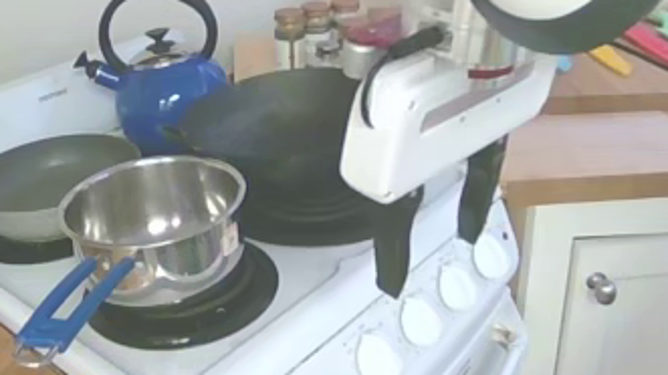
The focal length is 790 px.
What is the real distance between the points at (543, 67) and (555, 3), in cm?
24.4
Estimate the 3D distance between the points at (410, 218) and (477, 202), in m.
0.099
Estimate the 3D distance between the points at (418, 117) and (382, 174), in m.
0.040
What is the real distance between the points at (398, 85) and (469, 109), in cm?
7.9
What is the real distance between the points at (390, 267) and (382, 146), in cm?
13.2
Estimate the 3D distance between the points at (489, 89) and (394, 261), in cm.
13.4
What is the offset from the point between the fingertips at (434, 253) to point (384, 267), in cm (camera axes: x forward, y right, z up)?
-2.5, -4.2, -0.5
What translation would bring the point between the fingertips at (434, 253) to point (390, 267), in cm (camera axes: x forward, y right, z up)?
-3.0, -3.9, -0.4
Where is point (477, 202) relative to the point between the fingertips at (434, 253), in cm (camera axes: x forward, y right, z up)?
0.8, 3.4, 3.6
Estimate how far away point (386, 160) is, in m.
0.464
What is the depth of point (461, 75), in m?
0.486
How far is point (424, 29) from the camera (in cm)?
48.4
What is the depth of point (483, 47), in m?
0.470
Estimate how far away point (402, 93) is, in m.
0.453
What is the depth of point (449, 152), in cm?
50.9
